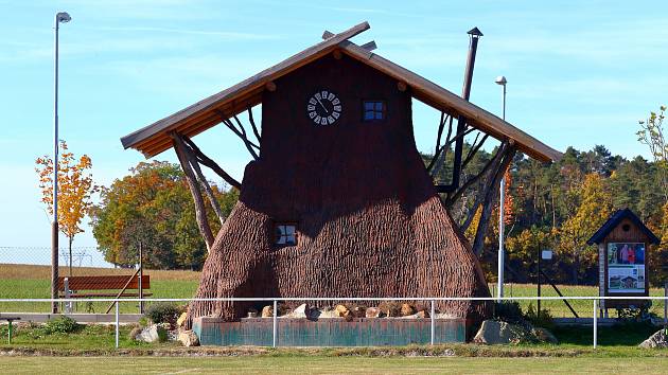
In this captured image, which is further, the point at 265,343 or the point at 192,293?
the point at 192,293

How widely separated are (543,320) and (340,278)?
5.37 meters

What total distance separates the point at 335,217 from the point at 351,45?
4.26 metres

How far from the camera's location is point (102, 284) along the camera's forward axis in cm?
4259

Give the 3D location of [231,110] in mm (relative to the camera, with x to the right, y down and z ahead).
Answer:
(-2612, -1963, 35406)

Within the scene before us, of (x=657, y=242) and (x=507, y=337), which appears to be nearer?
(x=507, y=337)

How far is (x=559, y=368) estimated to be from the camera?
1021 inches

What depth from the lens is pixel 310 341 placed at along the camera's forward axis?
32.4 metres

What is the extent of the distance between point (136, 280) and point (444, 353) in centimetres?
1692

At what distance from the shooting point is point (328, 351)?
30484 mm

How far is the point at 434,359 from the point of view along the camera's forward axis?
2866 centimetres

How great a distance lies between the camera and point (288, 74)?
3462 cm

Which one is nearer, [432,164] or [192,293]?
[432,164]

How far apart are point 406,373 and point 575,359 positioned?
5.46 metres

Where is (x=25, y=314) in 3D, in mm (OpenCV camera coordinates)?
(-8329, 3426, 37500)

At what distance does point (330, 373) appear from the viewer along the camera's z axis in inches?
968

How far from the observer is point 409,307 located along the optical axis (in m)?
32.9

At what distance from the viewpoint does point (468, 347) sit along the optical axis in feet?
99.6

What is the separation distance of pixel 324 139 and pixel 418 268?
4.00 m

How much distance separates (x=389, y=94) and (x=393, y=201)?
2.73 m

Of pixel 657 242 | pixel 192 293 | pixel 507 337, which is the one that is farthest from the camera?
pixel 192 293

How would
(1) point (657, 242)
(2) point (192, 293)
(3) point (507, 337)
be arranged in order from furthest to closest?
(2) point (192, 293) > (1) point (657, 242) > (3) point (507, 337)

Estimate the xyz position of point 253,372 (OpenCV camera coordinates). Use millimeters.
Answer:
(-1439, 3325, 24922)
